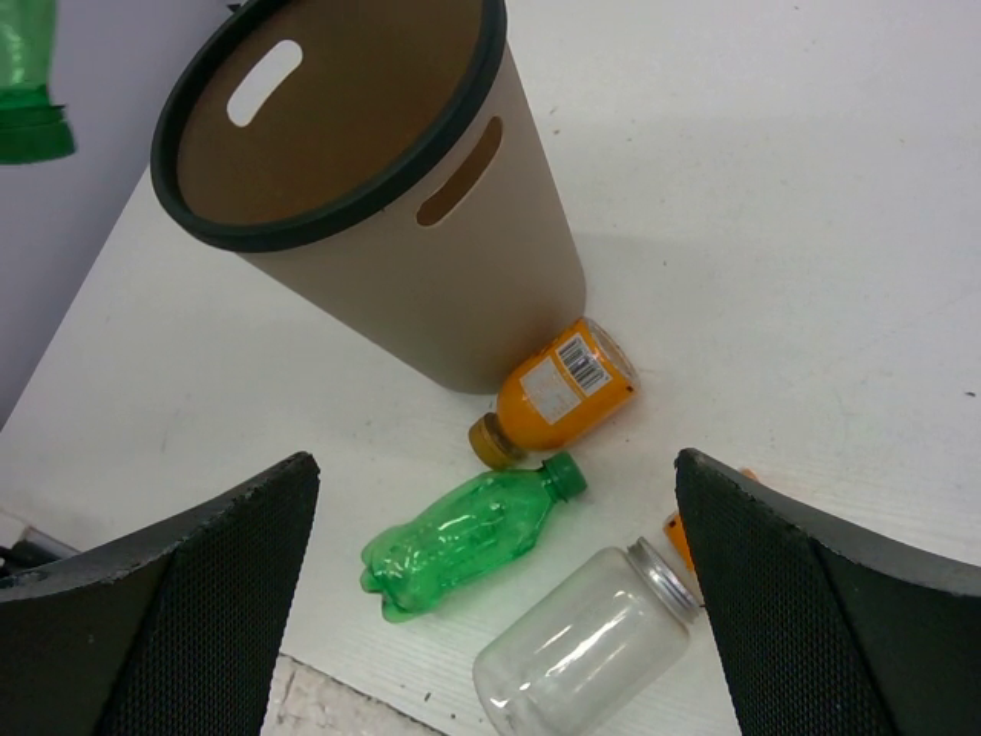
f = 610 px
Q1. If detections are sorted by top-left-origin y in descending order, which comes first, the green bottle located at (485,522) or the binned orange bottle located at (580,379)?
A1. The green bottle.

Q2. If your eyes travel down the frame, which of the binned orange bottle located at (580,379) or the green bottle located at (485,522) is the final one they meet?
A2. The green bottle.

